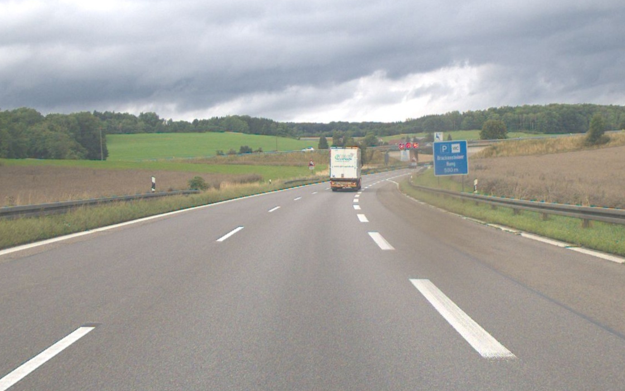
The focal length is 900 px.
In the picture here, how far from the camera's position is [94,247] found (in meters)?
19.3

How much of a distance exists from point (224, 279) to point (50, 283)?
250 centimetres

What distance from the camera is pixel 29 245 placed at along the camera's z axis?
19625 millimetres

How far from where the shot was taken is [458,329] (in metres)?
9.27

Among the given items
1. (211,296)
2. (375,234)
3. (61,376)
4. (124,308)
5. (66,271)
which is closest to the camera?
(61,376)

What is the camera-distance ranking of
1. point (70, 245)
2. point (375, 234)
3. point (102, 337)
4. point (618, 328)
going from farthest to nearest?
point (375, 234) > point (70, 245) > point (618, 328) > point (102, 337)

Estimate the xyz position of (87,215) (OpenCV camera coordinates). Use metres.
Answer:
(-6.46, 0.54, 26.02)

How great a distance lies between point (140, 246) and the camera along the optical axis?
19.5 m

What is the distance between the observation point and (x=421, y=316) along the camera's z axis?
32.9ft

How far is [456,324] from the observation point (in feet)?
31.3

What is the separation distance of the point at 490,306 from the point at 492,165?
55.8 m

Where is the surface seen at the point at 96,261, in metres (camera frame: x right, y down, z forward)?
(-3.83, 1.12, 16.09)

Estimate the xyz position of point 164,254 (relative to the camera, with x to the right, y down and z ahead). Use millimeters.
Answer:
(-2848, 1090, 17434)

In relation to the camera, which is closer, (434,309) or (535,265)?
(434,309)

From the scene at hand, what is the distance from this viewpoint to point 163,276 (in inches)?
543

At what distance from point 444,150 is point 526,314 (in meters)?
56.3

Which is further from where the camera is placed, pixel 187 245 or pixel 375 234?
pixel 375 234

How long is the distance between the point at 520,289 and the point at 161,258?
7004 millimetres

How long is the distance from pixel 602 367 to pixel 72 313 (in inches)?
227

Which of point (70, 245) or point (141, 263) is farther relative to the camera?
point (70, 245)

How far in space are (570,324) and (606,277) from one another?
14.9 ft

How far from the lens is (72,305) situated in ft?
35.0

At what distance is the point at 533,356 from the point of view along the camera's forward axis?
787 centimetres
